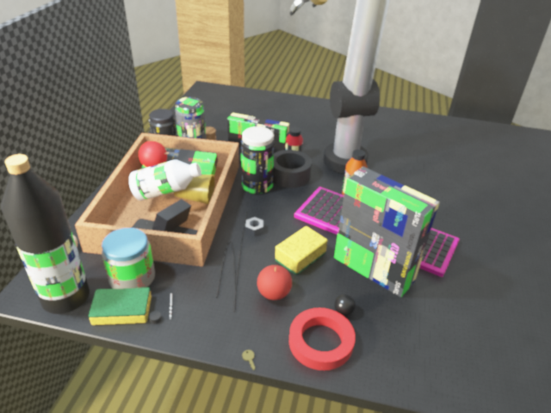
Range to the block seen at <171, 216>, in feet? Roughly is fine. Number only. 3
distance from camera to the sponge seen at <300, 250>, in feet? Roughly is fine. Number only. 3
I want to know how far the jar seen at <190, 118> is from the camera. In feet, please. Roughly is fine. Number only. 4
